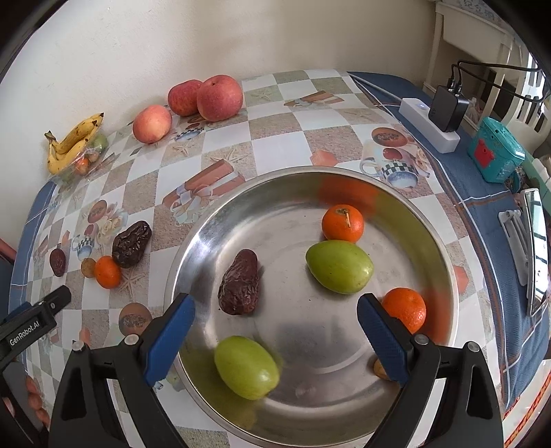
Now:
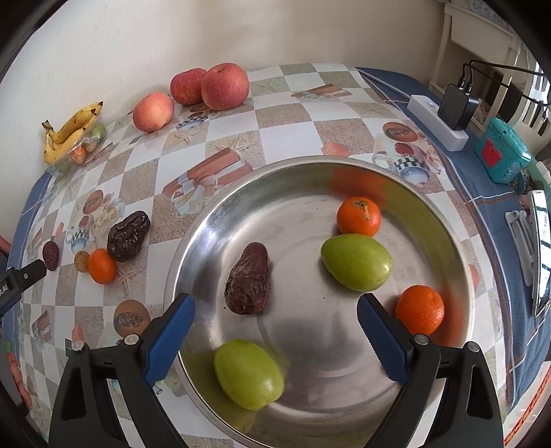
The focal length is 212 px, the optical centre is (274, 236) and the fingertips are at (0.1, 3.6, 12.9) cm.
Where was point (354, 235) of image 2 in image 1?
[336, 241]
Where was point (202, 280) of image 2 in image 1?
[198, 284]
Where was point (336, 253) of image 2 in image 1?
[318, 259]
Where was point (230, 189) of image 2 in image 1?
[223, 200]
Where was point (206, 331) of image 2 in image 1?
[203, 331]
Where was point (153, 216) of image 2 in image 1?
[154, 225]
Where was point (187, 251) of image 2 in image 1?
[184, 258]
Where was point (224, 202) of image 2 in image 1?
[217, 213]
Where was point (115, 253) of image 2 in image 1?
[120, 260]
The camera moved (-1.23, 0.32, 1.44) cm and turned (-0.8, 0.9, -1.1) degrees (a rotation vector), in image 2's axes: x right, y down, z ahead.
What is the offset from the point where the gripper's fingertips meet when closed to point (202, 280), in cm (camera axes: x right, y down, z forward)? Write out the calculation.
Same point in image 1: (198, 284)
Lens distortion: small
Without the rotation = (198, 284) rotated by (0.8, -0.9, 1.1) degrees = (194, 280)
Disparity in x = 194 − 202 = -8 px, too small to triangulate
Depth by eye ≈ 15.5 cm
Right of the camera ≈ -5.6 cm
Down from the camera ≈ 3.4 cm
Offset = (right, down, depth) − fingertips = (-5.6, 3.4, 15.5) − (0.1, 3.6, 12.9) = (-5.7, -0.2, 2.6) cm
Between the fingers? no
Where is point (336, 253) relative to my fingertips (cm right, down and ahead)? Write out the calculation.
Same point in image 1: (318, 259)
Lens distortion: small
Without the rotation = (318, 259) rotated by (0.8, -0.9, 1.1) degrees = (314, 257)
Disparity in x = 314 − 336 = -22 px
Pixels from centre = 314 − 274 = 40 px
Depth = (focal length × move right − pixels from centre × move ahead) / disparity = (212 × (-1.23) − 40 × 1.44) / (-22) = (-260.76 − 57.6) / (-22) = -318.36 / (-22) = 14.5 cm
Right of the camera ≈ 4.4 cm
Down from the camera ≈ 1.2 cm
Offset = (right, down, depth) − fingertips = (4.4, 1.2, 14.5) − (0.1, 3.6, 12.9) = (4.3, -2.4, 1.6) cm
Between the fingers? no
